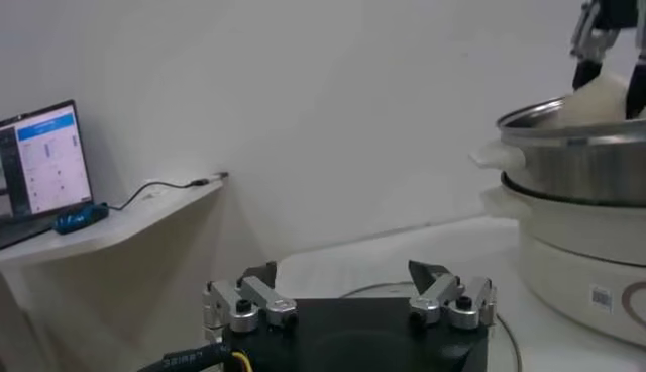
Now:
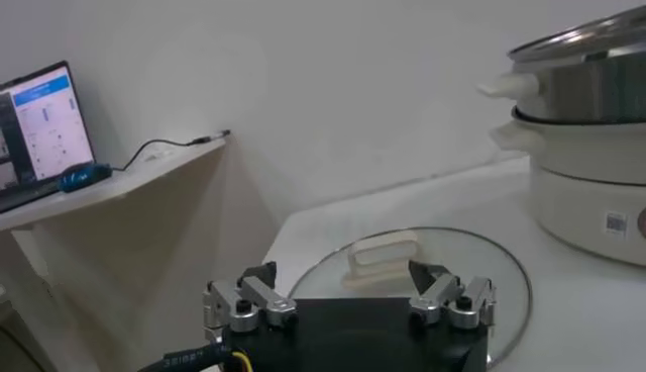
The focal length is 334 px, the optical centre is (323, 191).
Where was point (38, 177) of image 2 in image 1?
[33, 211]
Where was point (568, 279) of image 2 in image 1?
[557, 350]
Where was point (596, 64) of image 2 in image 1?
[576, 149]
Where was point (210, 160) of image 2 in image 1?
[206, 202]
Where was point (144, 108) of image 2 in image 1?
[145, 147]
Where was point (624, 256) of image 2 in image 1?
[611, 330]
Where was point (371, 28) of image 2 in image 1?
[369, 83]
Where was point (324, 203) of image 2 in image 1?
[318, 247]
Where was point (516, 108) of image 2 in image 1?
[504, 174]
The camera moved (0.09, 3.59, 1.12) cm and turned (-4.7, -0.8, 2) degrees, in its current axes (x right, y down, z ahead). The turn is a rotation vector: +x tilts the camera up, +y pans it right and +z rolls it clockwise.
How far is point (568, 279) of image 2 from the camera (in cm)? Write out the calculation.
Match in image 1: (557, 350)
Lens distortion: small
Without the rotation = (557, 350) rotated by (4.7, 0.8, -2) degrees = (561, 311)
Shift in y = 311 - 279 = 32 px
Pixels from centre = 311 - 191 = 120 px
Depth = (focal length * move down - pixels from centre * move ahead) / shift = (334 * 3.59 - 120 * 1.12) / 32 = (1199.06 - 134.4) / 32 = 1064.66 / 32 = 33.3 cm
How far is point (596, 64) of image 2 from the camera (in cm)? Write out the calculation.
Match in image 1: (576, 149)
Lens distortion: small
Without the rotation = (576, 149) rotated by (4.7, 0.8, -2) degrees = (585, 111)
Shift in y = 111 - 64 = 47 px
Pixels from centre = 111 - 191 = -80 px
Depth = (focal length * move down - pixels from centre * move ahead) / shift = (334 * 3.59 - (-80) * 1.12) / 47 = (1199.06 - (-89.6)) / 47 = 1288.66 / 47 = 27.4 cm
